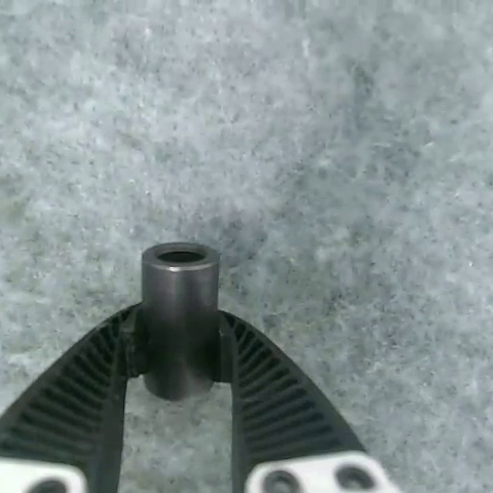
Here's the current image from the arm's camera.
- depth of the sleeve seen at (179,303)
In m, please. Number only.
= 0.110
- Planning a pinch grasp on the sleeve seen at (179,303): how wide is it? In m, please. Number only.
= 0.019
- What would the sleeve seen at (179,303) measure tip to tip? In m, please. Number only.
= 0.040
